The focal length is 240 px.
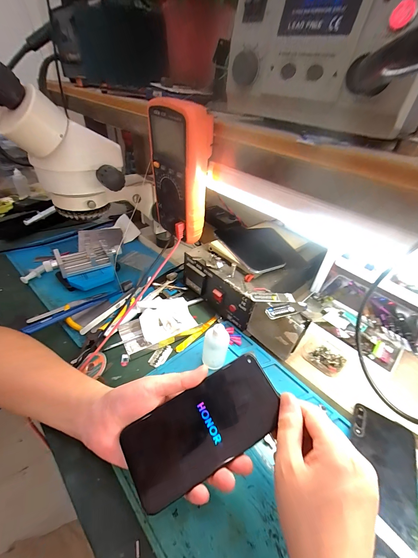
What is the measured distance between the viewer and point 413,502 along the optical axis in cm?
25.7

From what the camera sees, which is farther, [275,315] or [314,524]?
[275,315]

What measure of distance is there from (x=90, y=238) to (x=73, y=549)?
1.857ft

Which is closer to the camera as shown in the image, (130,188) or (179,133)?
(179,133)

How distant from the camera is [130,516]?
0.767 feet

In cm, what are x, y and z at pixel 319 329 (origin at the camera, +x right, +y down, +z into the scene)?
(20.0, 9.1, 43.6)

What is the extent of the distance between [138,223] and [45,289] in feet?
0.96

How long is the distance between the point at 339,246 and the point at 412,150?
257 millimetres

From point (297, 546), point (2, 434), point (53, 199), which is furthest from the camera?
point (2, 434)

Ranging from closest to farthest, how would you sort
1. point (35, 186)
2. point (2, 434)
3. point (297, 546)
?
1. point (297, 546)
2. point (35, 186)
3. point (2, 434)

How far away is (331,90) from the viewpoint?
213 mm

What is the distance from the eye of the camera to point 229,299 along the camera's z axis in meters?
0.41

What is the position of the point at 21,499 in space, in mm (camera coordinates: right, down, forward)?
(-618, 726, 793)

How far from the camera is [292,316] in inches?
13.63

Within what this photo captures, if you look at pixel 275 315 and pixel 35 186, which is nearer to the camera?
pixel 275 315

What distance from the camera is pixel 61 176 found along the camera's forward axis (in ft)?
1.13

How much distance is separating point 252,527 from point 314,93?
418mm

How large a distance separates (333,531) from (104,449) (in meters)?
0.20

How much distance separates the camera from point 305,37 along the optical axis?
0.21 meters

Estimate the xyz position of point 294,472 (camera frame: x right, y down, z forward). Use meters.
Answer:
(0.068, 0.152, 0.190)

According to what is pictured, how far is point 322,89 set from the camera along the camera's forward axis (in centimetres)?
21.8

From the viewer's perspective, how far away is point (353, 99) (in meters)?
0.21

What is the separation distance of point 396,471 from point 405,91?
382mm
